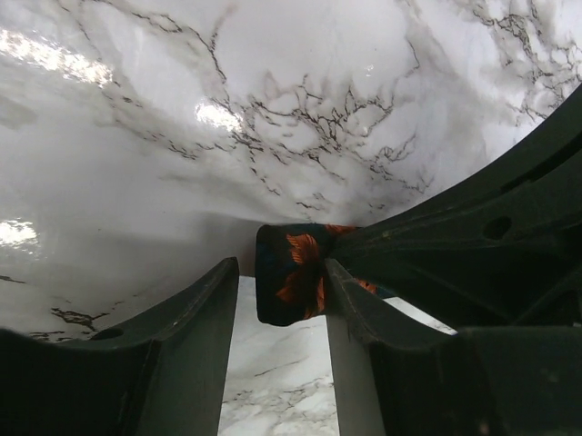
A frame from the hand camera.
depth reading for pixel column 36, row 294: 4.7 inches.
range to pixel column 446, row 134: 8.2 inches.
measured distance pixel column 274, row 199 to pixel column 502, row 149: 7.0 inches.
